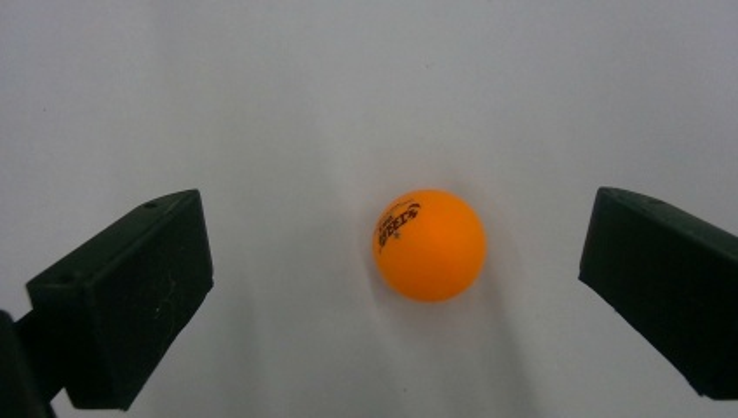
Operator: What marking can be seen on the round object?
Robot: It has dark printed lettering on its upper left side.
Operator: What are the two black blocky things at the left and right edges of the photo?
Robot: They are the fingers of the gripper.
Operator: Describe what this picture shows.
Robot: An orange ping-pong ball rests on a pale grey-white surface, with the two black fingers of a gripper on either side of it.
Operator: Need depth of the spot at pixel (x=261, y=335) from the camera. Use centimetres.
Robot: 15.5 centimeters.
